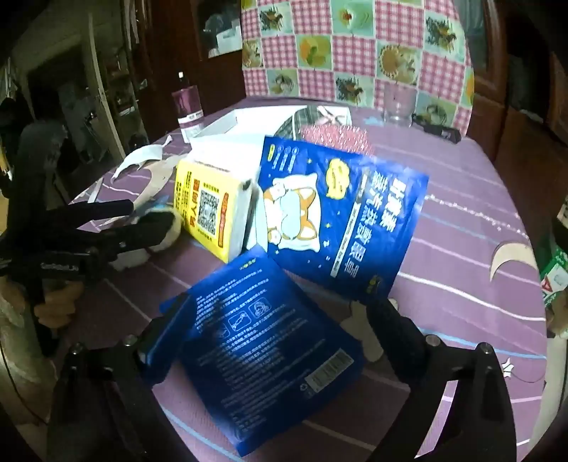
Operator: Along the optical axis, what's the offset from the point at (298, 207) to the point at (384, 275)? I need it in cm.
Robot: -2.5 cm.
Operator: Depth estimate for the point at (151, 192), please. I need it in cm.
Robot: 28.6 cm.
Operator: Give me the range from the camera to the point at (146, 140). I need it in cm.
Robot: 198.9 cm.
